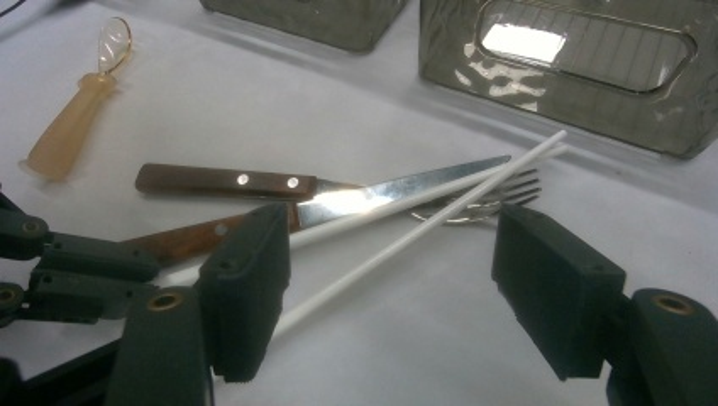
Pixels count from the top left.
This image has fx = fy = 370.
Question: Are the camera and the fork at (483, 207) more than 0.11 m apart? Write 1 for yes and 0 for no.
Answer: 1

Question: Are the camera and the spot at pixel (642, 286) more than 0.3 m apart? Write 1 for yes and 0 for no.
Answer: 0

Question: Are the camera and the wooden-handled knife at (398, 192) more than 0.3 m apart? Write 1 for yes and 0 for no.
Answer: 0

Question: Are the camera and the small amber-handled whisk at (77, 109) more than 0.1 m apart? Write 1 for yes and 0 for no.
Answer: 1

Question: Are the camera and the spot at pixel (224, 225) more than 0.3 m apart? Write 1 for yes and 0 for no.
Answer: 0

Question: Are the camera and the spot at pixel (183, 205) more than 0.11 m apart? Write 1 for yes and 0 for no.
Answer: 1

